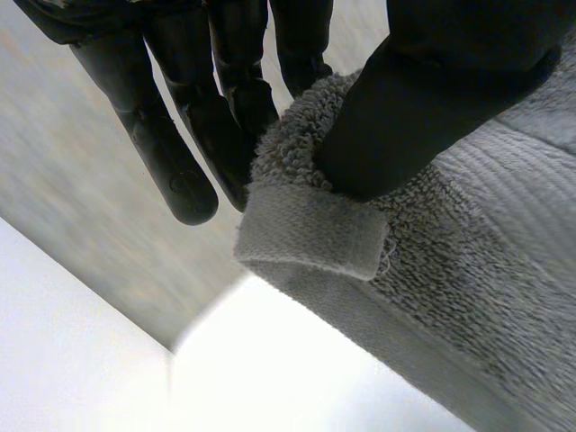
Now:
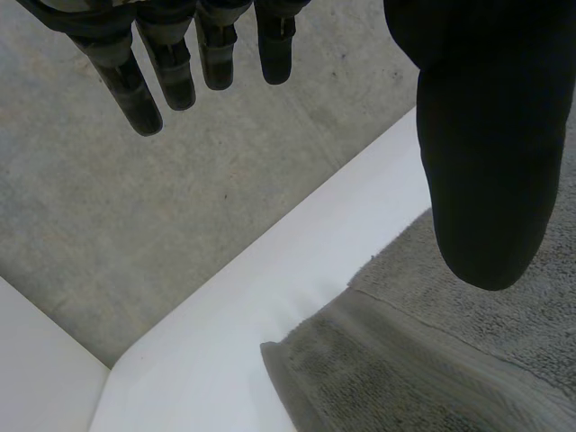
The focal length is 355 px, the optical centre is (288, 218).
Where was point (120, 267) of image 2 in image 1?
[173, 266]
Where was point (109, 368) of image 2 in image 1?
[167, 348]
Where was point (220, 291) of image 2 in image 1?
[263, 284]
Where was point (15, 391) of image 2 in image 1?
[117, 372]
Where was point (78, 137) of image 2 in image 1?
[135, 156]
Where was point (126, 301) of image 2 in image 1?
[179, 294]
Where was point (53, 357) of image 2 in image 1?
[131, 344]
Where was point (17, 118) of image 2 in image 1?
[84, 143]
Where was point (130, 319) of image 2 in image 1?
[183, 308]
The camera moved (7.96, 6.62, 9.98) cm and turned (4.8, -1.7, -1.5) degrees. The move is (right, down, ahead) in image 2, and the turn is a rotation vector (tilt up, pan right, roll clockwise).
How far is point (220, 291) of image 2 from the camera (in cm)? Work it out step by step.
In image 1: (263, 284)
Lens distortion: small
Without the rotation = (263, 284) rotated by (-4.8, 1.7, 1.5) degrees = (271, 315)
Shift in x = 271 − 220 = 51 px
Pixels from centre = 271 − 288 = -17 px
Depth = (focal length × move right − pixels from centre × move ahead) ÷ shift = (355 × 7.96 − (-17) × 9.98) ÷ 51 = (2825.8 − (-169.66)) ÷ 51 = 2995.46 ÷ 51 = 58.7 cm
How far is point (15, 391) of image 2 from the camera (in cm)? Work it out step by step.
In image 1: (117, 372)
Lens distortion: small
Without the rotation = (117, 372) rotated by (-4.8, 1.7, 1.5) degrees = (119, 402)
Shift in x = 119 − 15 = 104 px
Pixels from centre = 119 − 288 = -169 px
Depth = (focal length × move right − pixels from centre × move ahead) ÷ shift = (355 × 7.96 − (-169) × 9.98) ÷ 104 = (2825.8 − (-1686.62)) ÷ 104 = 4512.42 ÷ 104 = 43.4 cm
